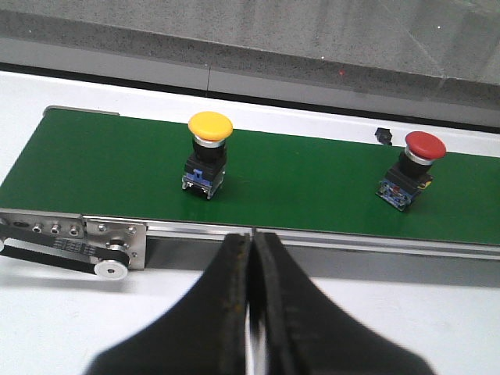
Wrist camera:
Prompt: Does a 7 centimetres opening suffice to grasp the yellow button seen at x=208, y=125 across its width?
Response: yes

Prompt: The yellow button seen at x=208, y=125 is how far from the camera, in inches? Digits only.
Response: 12.9

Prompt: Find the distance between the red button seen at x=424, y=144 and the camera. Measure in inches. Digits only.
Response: 14.2

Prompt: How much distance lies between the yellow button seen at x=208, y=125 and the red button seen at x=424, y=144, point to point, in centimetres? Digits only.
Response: 20.2

